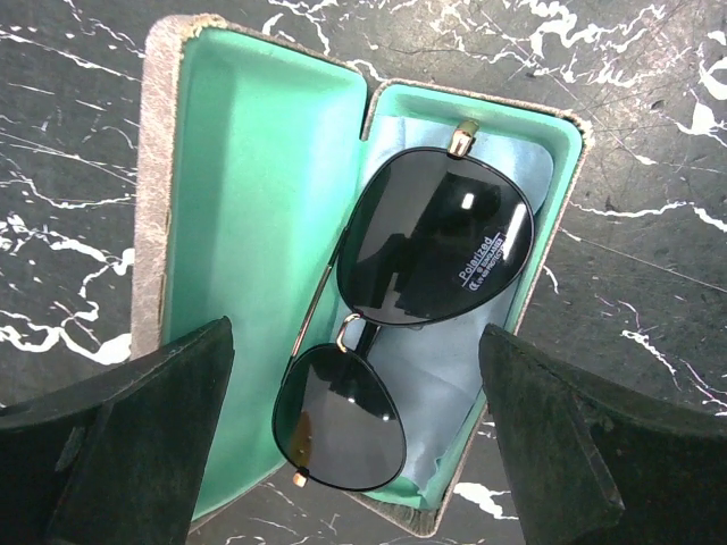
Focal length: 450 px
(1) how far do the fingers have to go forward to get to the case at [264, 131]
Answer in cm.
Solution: 2.9 cm
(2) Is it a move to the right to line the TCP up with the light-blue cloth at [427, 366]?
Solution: yep
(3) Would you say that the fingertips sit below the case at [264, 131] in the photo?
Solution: yep
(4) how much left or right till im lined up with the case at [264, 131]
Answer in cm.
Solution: left 2.4 cm
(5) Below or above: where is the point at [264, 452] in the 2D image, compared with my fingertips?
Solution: below
